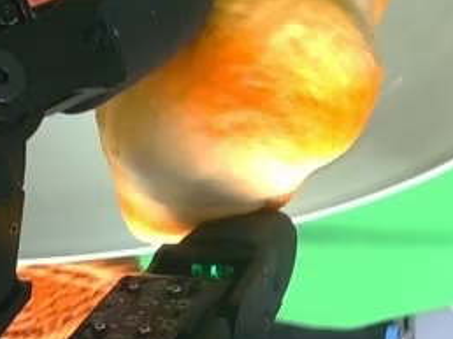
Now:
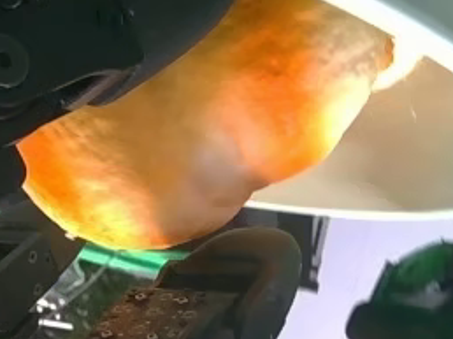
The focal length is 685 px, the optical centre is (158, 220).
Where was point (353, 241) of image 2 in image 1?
out of view
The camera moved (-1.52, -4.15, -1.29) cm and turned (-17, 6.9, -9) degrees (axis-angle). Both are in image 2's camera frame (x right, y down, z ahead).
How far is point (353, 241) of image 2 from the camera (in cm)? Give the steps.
Same point in image 1: out of view, so can't triangulate
Estimated depth ≈ 215.9 cm
